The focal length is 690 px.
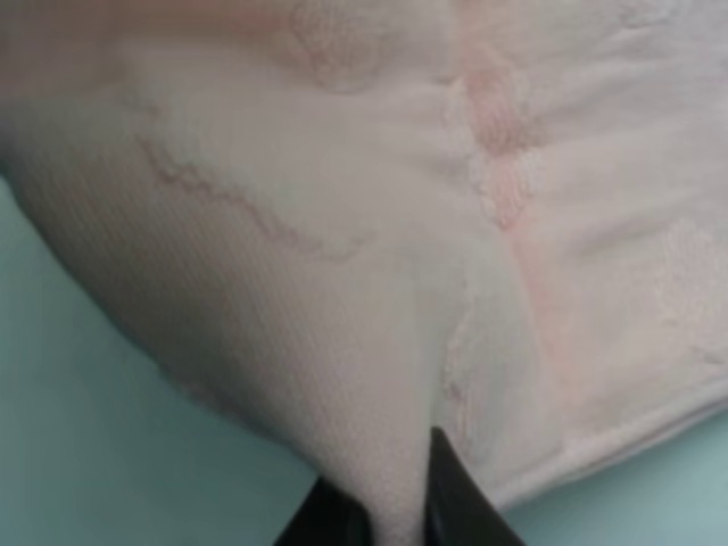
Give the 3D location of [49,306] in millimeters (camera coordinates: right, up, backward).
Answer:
(-84, -8, -185)

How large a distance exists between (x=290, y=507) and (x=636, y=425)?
0.329 ft

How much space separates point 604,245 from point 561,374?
0.039 m

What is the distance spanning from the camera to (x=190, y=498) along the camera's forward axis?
0.643ft

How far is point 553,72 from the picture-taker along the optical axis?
0.631ft

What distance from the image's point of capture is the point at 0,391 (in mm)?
188

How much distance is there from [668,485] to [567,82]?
119 mm

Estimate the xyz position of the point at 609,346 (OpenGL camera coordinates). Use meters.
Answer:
(0.070, -0.020, -0.200)

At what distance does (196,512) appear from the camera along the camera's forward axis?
0.197m

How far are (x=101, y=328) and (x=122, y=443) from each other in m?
0.033

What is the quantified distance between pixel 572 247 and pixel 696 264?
0.038 meters

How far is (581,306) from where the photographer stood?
19.9 cm

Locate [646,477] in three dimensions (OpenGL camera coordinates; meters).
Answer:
(0.081, -0.058, -0.201)

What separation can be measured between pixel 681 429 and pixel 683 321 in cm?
3.1

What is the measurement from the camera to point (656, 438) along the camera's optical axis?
198 millimetres

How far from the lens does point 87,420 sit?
19.1 centimetres

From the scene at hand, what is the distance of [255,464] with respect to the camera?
194 mm

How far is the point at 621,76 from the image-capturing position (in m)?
0.196
